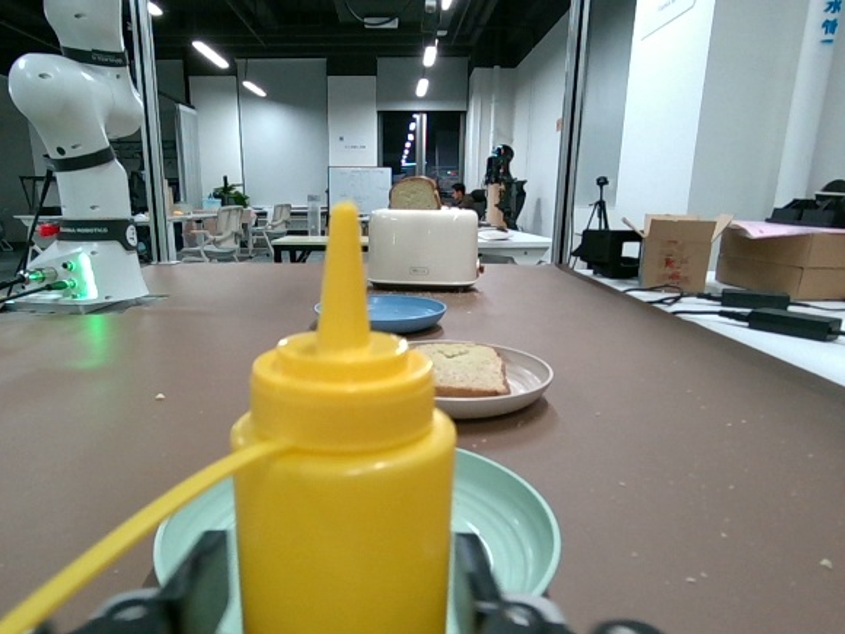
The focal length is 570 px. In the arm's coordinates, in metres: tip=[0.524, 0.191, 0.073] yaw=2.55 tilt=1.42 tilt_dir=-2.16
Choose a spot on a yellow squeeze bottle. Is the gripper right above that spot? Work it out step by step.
Yellow squeeze bottle: at (335, 437)
Spot straight below the gripper: below the image
Gap right in the image: about 0.002 m
Gap up in the image: about -0.054 m, ignoring height (the point only appears above the landing spot because of the viewpoint)
Image right, in the arm's axes = (cos(yaw), sin(yaw)) = (cos(2.55), sin(2.55)) = (-0.830, 0.558)
Image up, in the arm's axes = (-sin(yaw), cos(yaw)) = (-0.558, -0.830)
Move = gap right * image right + gap up * image up = 0.002 * (-0.830, 0.558) + (-0.054) * (-0.558, -0.830) = (0.028, 0.046) m
Goal = tip + move = (0.524, 0.191) + (0.028, 0.046) = (0.552, 0.237) m
Length of the move = sqrt(0.028^2 + 0.046^2) = 0.054 m
Lined up (within 0.02 m)? 0.054 >= 0.02, so no
